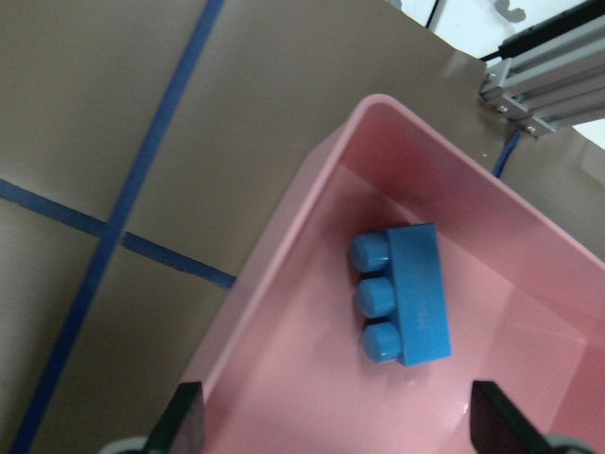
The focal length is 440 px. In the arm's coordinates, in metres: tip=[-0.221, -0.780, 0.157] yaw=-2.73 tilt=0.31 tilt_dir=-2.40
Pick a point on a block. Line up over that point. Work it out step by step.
Block: pixel (400, 295)
Going straight down, the gripper lands at: (260, 309)
Gap right in the image ~ 0.094 m
Gap up in the image ~ 0.008 m
Image right, in the arm's axes = (cos(yaw), sin(yaw)) = (cos(-2.73), sin(-2.73)) = (-0.916, -0.400)
Image up, in the arm's axes = (-sin(yaw), cos(yaw)) = (0.400, -0.916)
Move = gap right * image right + gap up * image up = 0.094 * (-0.916, -0.400) + 0.008 * (0.400, -0.916) = (-0.083, -0.045) m
Goal = tip + move = (-0.221, -0.780) + (-0.083, -0.045) = (-0.304, -0.825) m
Length of the move = sqrt((-0.083)**2 + (-0.045)**2) = 0.094 m
Already lined up (within 0.02 m)? 0.094 >= 0.02, so no
